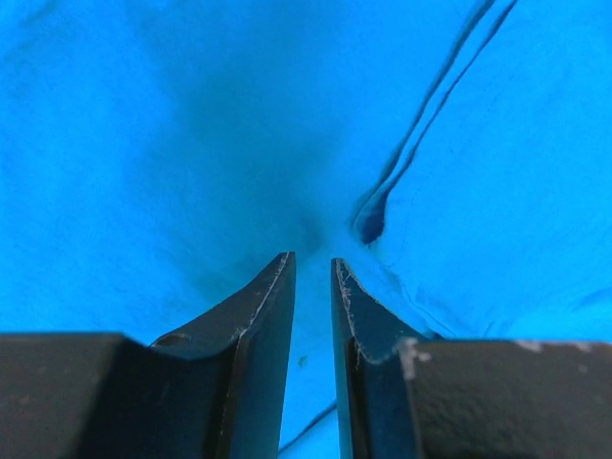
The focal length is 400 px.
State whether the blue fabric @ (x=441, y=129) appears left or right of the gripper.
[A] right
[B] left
[A] right
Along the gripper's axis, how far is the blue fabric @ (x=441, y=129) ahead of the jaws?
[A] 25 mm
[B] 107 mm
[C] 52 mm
[C] 52 mm
